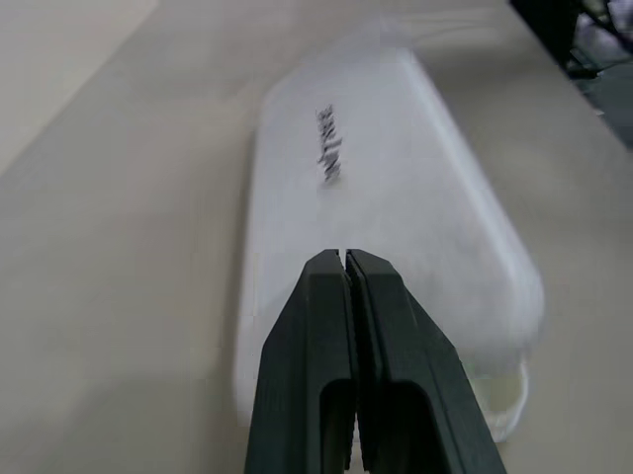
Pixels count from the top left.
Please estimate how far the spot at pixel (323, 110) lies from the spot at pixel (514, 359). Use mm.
119 millimetres
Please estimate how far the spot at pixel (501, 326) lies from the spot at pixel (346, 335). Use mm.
43 millimetres
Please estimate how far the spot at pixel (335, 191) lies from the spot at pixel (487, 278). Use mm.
58 millimetres
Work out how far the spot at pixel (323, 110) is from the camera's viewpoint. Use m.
0.163 metres
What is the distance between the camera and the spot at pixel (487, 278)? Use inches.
3.7 inches
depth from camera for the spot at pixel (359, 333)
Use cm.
7.2 centimetres
